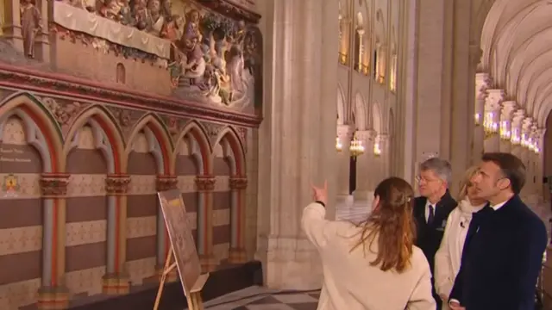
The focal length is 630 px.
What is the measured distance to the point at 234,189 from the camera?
9211mm

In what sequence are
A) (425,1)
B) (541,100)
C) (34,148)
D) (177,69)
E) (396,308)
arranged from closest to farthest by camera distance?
1. (396,308)
2. (34,148)
3. (177,69)
4. (425,1)
5. (541,100)

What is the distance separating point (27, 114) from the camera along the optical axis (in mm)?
5805

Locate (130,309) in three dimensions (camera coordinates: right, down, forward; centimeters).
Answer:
(-158, 168, 687)

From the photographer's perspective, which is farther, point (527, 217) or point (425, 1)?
point (425, 1)

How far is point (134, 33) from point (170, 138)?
1.36 meters

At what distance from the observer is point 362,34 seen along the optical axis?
2962 centimetres

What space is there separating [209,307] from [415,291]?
5370 mm

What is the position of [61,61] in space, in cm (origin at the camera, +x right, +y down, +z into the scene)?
(-203, -89, 600)

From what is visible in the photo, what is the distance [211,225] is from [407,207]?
19.8 ft

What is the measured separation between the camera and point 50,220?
600cm

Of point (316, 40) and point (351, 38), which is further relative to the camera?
point (351, 38)

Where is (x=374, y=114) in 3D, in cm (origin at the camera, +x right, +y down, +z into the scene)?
(488, -202, 3130)

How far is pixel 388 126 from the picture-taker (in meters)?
32.2

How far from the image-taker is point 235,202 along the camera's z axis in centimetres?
924

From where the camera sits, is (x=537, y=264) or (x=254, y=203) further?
(x=254, y=203)

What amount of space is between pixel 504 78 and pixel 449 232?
3172 cm

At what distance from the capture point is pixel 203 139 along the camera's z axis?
8367 millimetres

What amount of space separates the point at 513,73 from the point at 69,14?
35.9m

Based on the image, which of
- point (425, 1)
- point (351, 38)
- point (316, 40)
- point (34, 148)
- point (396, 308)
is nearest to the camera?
point (396, 308)

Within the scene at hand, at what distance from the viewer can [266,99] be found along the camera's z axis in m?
9.53

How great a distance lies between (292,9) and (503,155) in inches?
264

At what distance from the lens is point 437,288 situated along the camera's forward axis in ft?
13.5
